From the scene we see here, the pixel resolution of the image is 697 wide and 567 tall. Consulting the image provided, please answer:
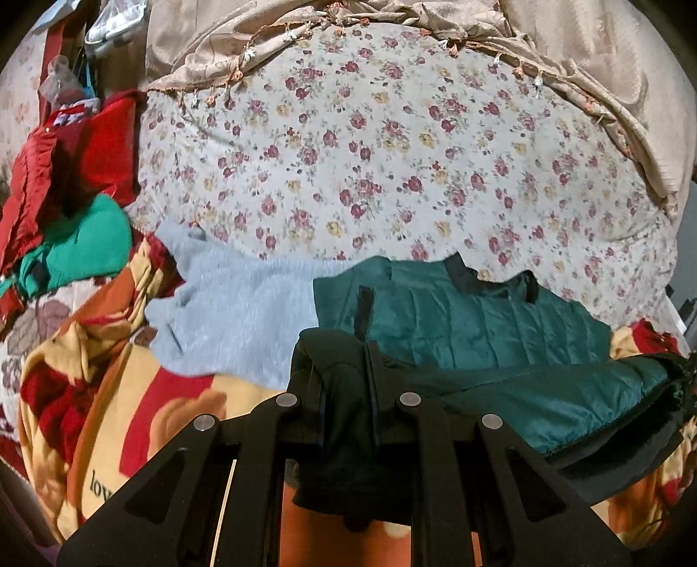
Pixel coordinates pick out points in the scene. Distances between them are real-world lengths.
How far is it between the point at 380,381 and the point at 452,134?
0.430m

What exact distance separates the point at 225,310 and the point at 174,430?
18.2 centimetres

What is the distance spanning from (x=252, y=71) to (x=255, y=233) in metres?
0.323

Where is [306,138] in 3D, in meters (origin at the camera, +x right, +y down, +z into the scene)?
(-0.067, -0.252, 0.411)

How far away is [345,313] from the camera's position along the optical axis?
30.1 centimetres

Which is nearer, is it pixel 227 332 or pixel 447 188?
pixel 227 332

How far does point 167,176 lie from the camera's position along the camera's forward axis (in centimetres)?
43.5

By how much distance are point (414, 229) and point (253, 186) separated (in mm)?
283

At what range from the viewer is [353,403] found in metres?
0.088

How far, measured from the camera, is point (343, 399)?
9.0cm

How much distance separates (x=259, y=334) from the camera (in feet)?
0.993

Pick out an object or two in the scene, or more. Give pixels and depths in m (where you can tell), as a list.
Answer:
- beige curtain (588,52)
- floral sheet (392,152): 0.385 m
- dark green quilted jacket (470,318): 0.287 m
- light blue-grey sweater (235,305): 0.351 m

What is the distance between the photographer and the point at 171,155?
1.411 feet

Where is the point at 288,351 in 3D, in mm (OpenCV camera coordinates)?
(-69, 79, 315)

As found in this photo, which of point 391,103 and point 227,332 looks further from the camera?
point 391,103

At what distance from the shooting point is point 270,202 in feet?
1.404

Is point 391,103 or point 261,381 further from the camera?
point 391,103

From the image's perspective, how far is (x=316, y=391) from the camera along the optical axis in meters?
0.088
